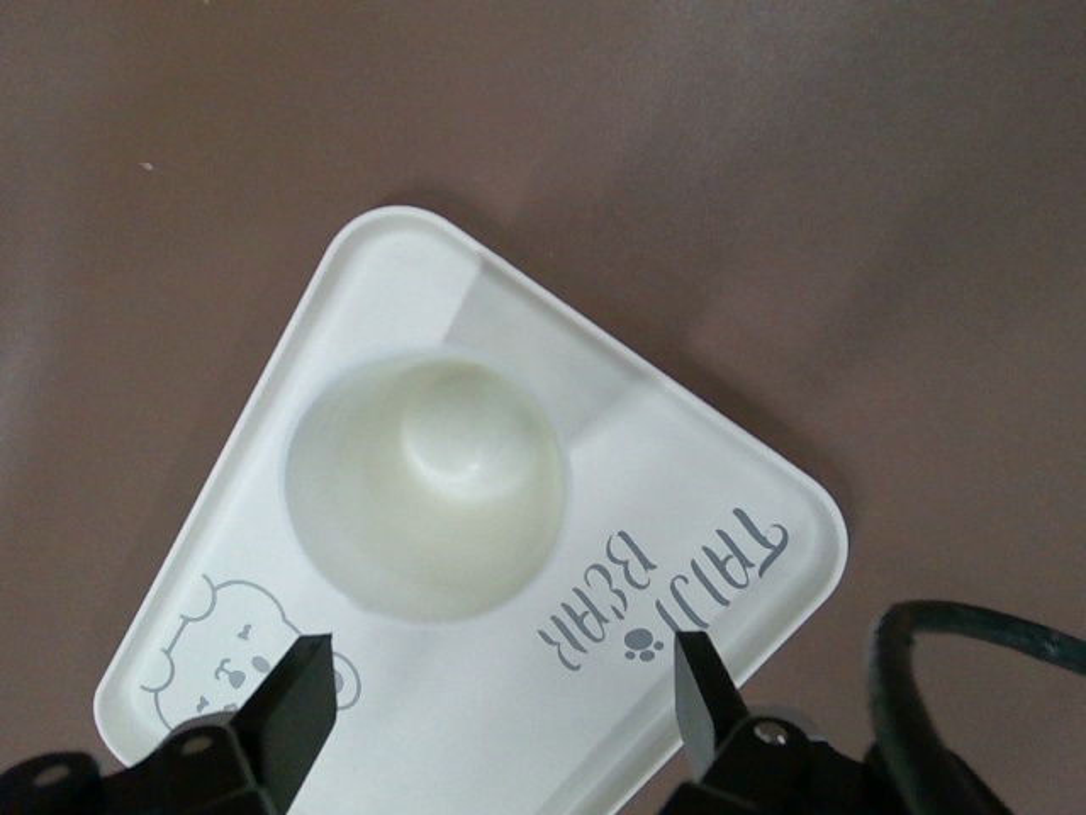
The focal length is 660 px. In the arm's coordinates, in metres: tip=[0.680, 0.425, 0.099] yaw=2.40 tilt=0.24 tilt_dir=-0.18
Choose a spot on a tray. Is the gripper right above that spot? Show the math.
Tray: pixel (713, 493)
Where the gripper would land: (566, 506)
Gap right in the picture ≈ 0.055 m
Gap up in the picture ≈ 0.010 m
Picture right, in the arm's axes = (cos(yaw), sin(yaw)) = (cos(2.40), sin(2.40)) = (-0.737, 0.675)
Picture up, in the arm's axes = (-sin(yaw), cos(yaw)) = (-0.675, -0.737)
Move = gap right × picture right + gap up × picture up = 0.055 × (-0.737, 0.675) + 0.010 × (-0.675, -0.737) = (-0.047, 0.030) m
Target = tip + move = (0.680, 0.425) + (-0.047, 0.030) = (0.633, 0.455) m
Distance to move = √((-0.047)² + 0.030²) = 0.056 m
Lined up (within 0.02 m)? 0.056 ≥ 0.02, so no
